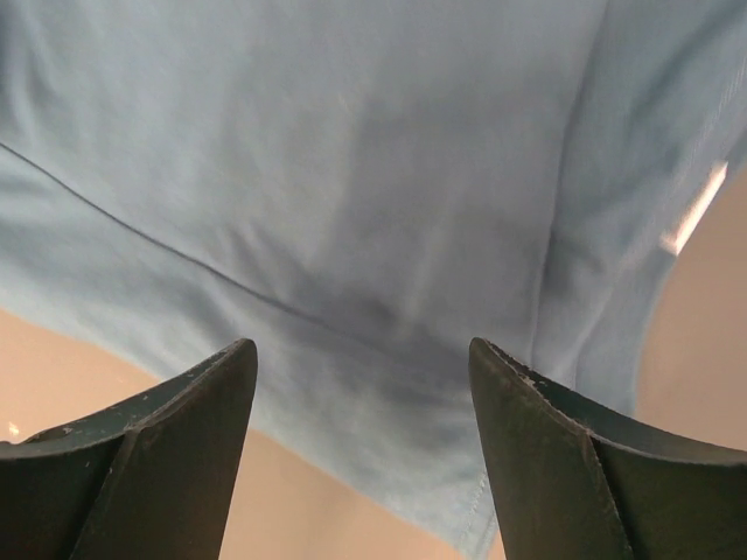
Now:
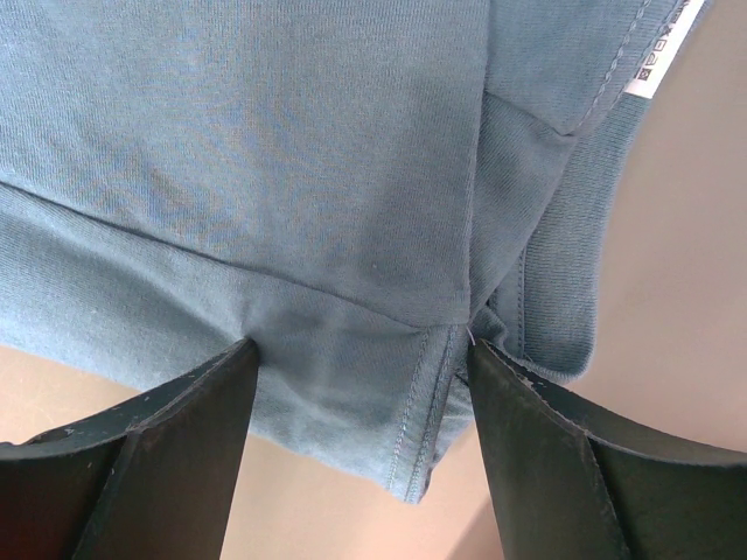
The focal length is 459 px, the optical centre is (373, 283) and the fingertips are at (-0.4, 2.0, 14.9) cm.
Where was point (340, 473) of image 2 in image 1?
[415, 528]
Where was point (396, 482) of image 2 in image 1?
[469, 535]
